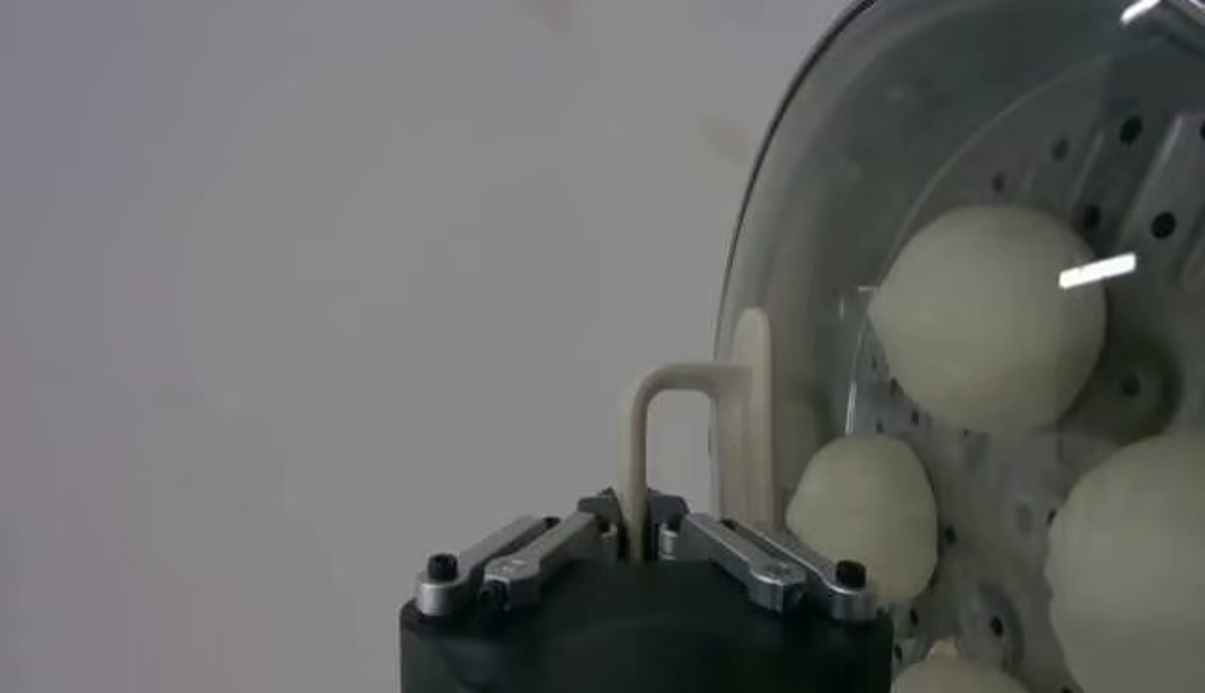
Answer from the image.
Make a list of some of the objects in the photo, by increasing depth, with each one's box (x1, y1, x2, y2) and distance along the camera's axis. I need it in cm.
- white steamed bun: [870, 205, 1105, 433]; 18.5 cm
- white steamed bun: [785, 435, 938, 603]; 24.2 cm

